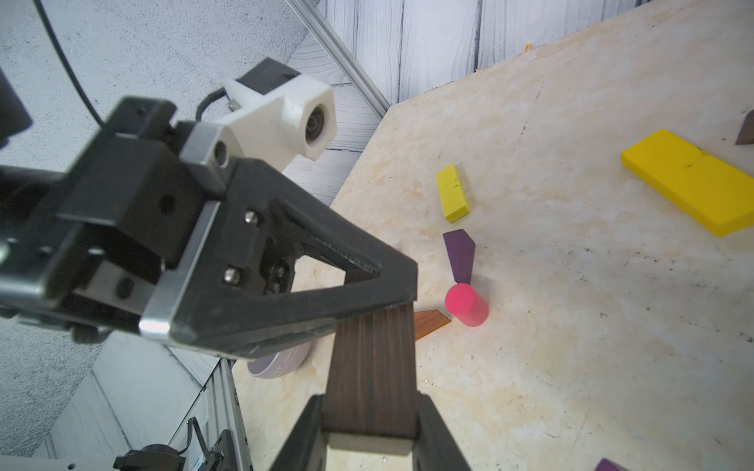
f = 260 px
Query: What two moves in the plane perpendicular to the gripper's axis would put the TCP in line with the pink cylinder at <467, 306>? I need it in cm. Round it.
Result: right 8, then down 6
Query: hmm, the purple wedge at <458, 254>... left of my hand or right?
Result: right
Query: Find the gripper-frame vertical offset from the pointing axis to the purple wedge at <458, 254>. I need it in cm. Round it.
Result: down 4
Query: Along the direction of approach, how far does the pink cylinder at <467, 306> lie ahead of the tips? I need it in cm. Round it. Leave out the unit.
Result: 13
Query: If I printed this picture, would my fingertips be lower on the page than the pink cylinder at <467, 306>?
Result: yes
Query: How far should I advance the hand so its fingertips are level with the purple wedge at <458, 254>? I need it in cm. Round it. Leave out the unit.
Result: 18
